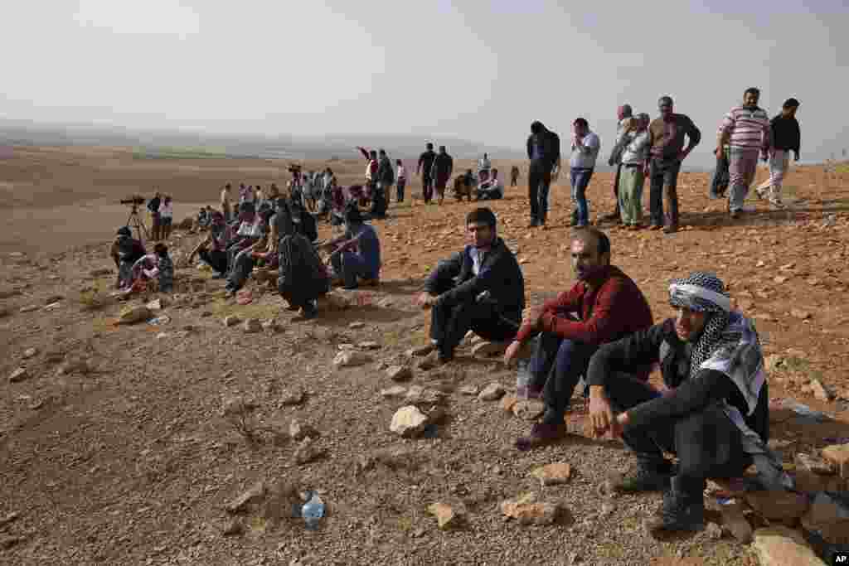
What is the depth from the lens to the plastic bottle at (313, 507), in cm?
318.0
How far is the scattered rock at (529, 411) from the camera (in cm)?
388.3
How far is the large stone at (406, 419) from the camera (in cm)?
391.0
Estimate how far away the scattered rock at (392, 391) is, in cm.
446.1
